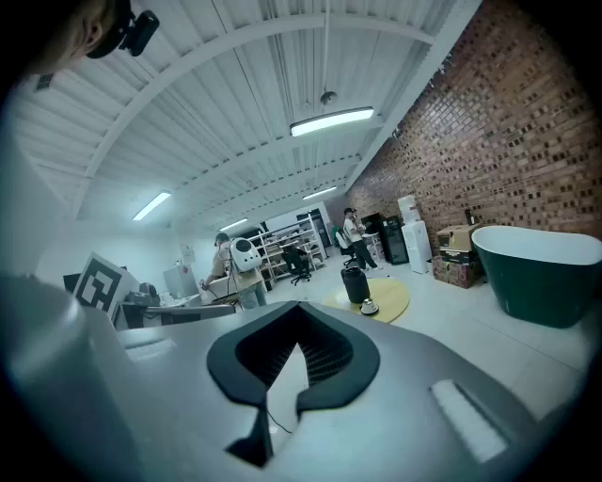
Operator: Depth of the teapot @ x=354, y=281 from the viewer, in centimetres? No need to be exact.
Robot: 74 cm from the camera.
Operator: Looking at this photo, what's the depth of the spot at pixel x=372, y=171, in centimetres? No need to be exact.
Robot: About 313 cm.
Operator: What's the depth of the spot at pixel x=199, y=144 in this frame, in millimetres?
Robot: Close to 1591 mm.
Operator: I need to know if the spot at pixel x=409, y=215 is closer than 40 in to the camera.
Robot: No.
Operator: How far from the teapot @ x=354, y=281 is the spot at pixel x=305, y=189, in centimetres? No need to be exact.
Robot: Somewhere around 471 cm.
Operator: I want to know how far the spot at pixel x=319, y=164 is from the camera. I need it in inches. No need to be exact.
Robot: Roughly 138 in from the viewpoint.
